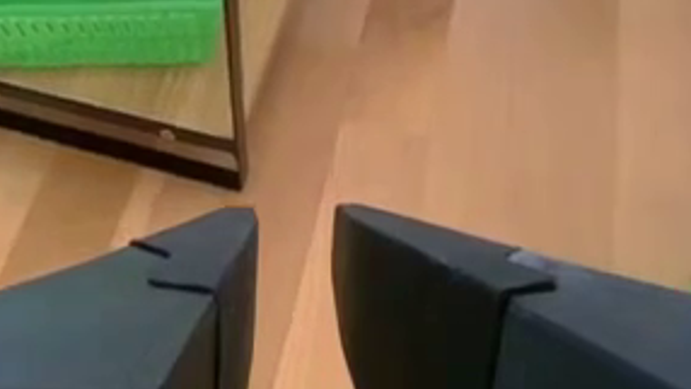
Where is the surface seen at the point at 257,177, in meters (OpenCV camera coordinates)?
(-0.047, -0.009, 0.410)

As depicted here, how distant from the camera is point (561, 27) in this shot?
18.78 inches

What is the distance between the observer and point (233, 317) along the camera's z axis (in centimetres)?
7.5

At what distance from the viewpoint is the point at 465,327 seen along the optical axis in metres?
0.073

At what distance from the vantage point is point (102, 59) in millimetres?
358

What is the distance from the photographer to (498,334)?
0.067m

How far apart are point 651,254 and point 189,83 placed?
0.773ft

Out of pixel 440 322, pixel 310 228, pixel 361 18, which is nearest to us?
pixel 440 322

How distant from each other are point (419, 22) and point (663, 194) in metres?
0.160

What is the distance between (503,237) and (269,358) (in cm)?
13.0

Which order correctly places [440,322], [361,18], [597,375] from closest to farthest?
[597,375] < [440,322] < [361,18]

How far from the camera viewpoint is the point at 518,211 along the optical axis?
41.1 centimetres

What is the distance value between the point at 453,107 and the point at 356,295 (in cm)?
35.6

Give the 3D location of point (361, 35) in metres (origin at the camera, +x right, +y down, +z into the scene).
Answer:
(0.008, -0.095, 0.464)

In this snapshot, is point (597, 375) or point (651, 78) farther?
point (651, 78)

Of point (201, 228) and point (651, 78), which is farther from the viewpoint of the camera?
point (651, 78)

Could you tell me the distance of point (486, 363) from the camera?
0.068 meters

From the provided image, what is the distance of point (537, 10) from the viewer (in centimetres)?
48.3

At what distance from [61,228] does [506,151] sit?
23.5cm

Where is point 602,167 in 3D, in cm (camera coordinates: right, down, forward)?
(13.0, -1.5, 42.8)

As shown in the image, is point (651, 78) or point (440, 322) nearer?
point (440, 322)

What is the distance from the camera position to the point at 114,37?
344mm

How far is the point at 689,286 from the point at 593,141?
0.085m
